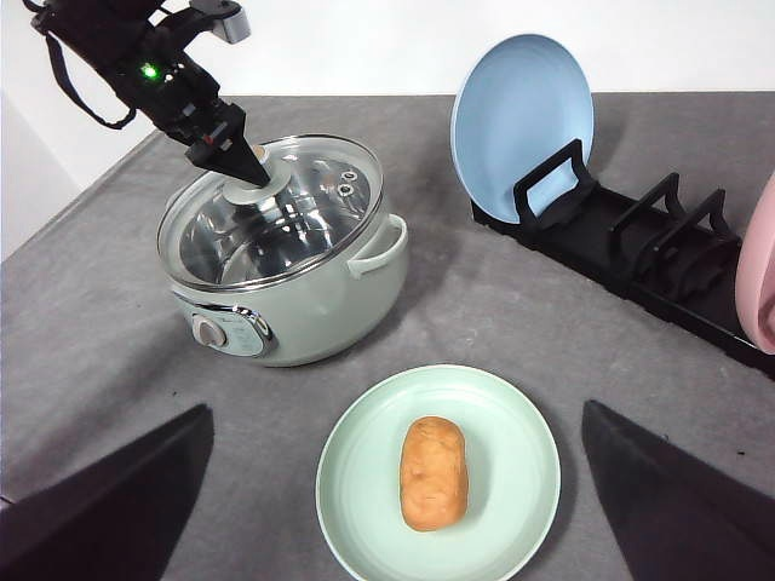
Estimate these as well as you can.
is the potato over 2.4 cm wide
(yes/no) Answer: Yes
How far is the light blue plate near (523, 115) located from the green plate near (365, 496)? Answer: 44.4 cm
Determine the length of the potato. Answer: 8.7 cm
Which is farther out, the green plate near (365, 496) or the light blue plate near (523, 115)? Answer: The light blue plate
